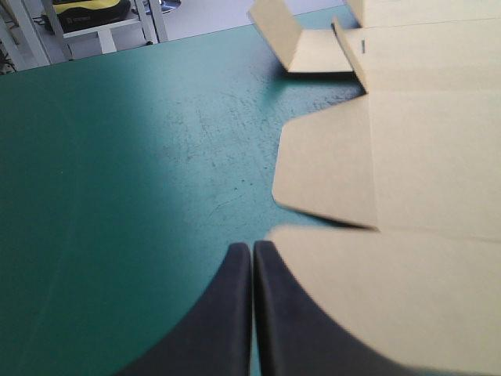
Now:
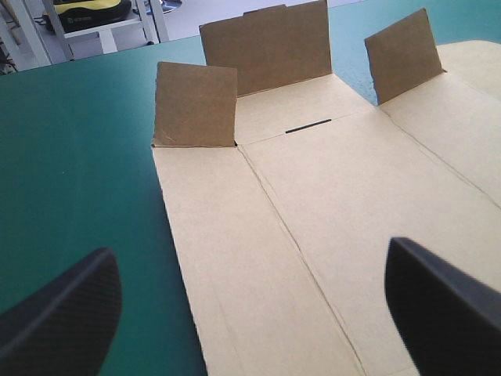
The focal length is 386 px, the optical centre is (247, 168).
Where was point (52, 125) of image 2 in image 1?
[53, 125]
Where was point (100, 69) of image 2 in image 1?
[101, 68]
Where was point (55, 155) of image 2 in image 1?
[56, 155]
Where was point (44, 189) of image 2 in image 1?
[45, 189]
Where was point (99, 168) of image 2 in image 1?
[100, 168]
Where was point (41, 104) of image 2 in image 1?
[42, 104]
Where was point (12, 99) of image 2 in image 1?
[12, 98]
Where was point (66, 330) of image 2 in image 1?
on the gripper
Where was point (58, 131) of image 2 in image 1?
[59, 131]
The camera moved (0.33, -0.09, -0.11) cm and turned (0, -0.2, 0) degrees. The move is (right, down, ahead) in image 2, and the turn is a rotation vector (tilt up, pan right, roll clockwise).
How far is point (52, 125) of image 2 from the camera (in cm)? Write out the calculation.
In image 1: (53, 125)
Lens distortion: small
With the camera's turn undone = (53, 125) rotated by (0, 0.2, 0) degrees = (55, 125)
Shift in x = 55 − 52 = 3 px, too small to triangulate
Depth by eye ≈ 52.7 cm
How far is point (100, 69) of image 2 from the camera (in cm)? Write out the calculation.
In image 1: (101, 68)
Lens distortion: small
With the camera's turn undone = (101, 68) rotated by (0, 0.2, 0) degrees = (103, 68)
Shift in x = 103 − 100 = 3 px, too small to triangulate
Depth by eye ≈ 65.5 cm
